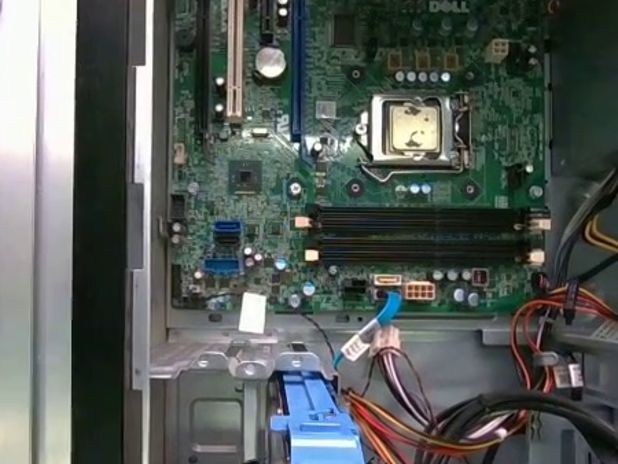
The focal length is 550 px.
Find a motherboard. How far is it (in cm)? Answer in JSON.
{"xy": [357, 155], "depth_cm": 35.8}
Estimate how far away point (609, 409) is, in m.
0.289
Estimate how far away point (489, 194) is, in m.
0.359
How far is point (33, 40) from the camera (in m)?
0.373
